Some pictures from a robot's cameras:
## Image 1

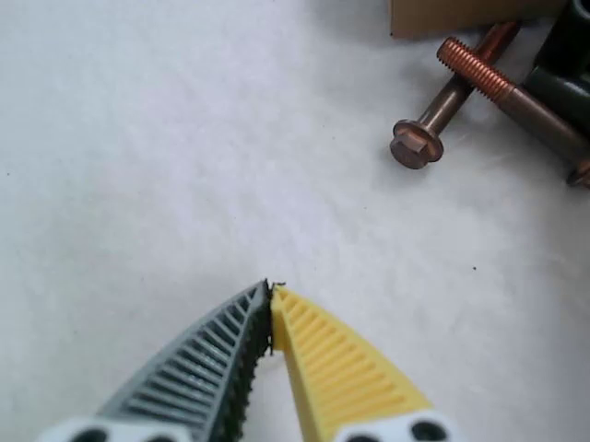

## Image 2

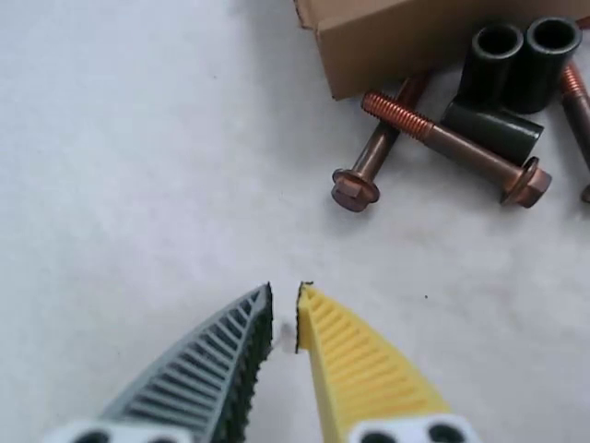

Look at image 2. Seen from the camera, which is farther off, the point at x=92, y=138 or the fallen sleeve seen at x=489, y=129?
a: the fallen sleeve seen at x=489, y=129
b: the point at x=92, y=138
b: the point at x=92, y=138

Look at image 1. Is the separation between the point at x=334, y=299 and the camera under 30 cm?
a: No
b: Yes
b: Yes

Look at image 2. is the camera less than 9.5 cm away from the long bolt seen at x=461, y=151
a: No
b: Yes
a: No

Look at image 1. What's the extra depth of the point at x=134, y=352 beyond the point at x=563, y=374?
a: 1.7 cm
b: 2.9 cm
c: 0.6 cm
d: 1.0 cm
b: 2.9 cm

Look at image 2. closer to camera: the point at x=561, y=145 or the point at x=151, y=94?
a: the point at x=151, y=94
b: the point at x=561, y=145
b: the point at x=561, y=145

